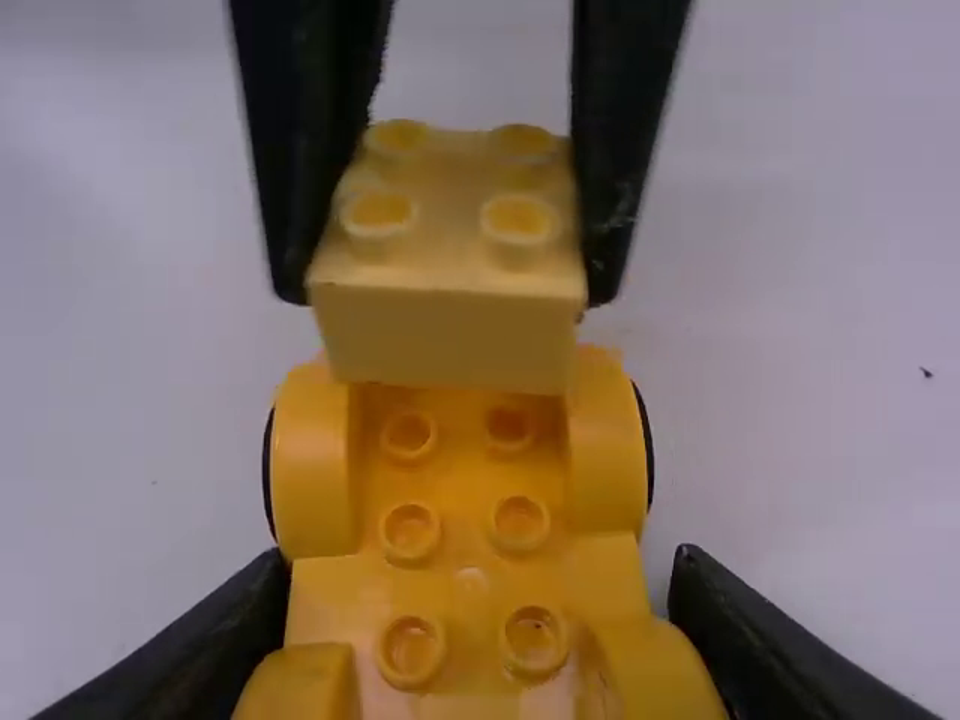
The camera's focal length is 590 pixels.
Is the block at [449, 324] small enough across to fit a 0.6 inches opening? No
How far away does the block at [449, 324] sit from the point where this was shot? 7.2 centimetres
